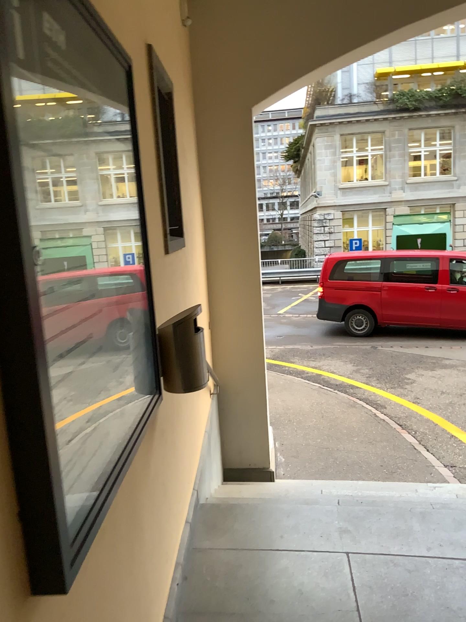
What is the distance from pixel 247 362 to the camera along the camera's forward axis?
4586mm

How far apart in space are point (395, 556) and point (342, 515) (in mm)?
364

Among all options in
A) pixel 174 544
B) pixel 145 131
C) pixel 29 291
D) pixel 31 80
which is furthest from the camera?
pixel 174 544

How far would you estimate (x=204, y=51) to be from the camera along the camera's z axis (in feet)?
13.8

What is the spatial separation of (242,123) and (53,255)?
3565 millimetres

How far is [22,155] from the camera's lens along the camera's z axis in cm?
79

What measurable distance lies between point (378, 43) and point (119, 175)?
10.8ft

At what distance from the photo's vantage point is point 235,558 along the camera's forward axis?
2273 millimetres

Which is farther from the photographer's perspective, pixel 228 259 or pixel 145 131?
pixel 228 259

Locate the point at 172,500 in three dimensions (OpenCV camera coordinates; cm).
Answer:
(-25, 82, 216)

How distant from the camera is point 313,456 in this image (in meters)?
4.69

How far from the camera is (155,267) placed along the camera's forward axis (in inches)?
86.2

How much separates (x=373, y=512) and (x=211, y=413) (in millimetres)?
1384

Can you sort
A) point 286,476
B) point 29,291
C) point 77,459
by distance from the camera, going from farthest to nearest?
point 286,476, point 77,459, point 29,291

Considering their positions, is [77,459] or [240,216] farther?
[240,216]

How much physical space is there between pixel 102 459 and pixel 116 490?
0.28 metres

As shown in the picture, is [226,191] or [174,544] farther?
[226,191]

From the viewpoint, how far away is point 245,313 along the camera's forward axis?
448 cm

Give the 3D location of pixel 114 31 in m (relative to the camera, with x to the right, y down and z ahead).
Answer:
(-0.40, -0.92, 1.73)

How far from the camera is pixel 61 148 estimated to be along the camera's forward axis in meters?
1.03

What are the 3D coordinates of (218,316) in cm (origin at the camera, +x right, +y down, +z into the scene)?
(-12, 10, 444)

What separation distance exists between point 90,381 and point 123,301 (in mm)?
408

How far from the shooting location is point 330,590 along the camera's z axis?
2.06m
